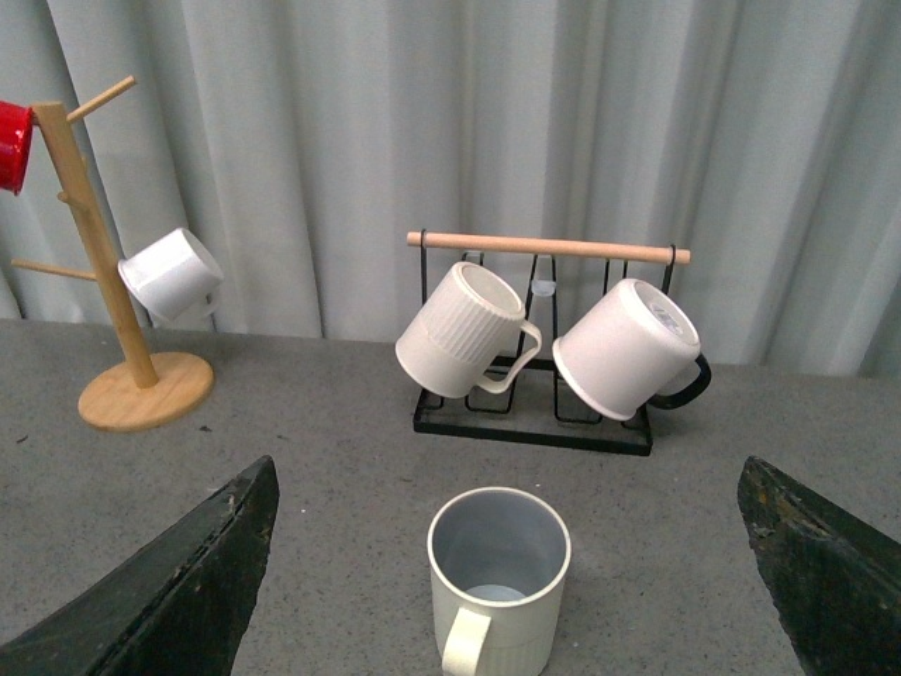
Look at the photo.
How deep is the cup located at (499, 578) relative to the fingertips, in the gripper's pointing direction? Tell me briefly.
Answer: 18.5 centimetres ahead.
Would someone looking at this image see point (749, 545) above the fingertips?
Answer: No.
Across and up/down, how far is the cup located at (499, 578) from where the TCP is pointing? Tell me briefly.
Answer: Just 2.5 centimetres right and 27.3 centimetres down.
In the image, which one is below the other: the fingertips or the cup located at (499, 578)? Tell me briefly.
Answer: In the image, the cup located at (499, 578) is below the fingertips.
